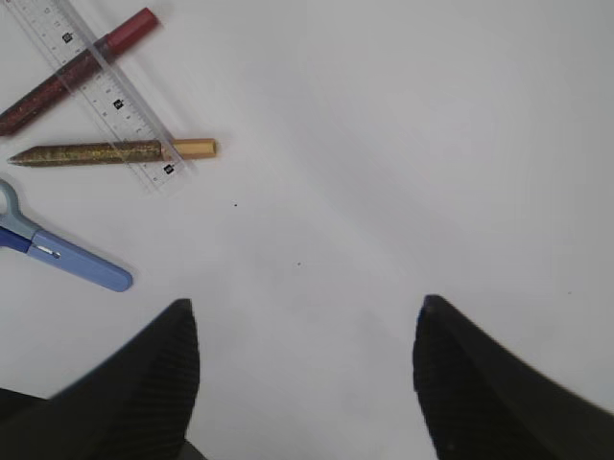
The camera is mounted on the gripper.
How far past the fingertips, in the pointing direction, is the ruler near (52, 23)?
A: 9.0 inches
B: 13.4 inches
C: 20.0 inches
A
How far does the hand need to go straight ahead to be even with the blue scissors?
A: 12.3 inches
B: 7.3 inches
B
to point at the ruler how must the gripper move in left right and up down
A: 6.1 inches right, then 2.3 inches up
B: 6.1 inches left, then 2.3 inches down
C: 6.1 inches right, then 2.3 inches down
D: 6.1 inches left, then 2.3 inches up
D
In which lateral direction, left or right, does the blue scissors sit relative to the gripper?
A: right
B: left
B
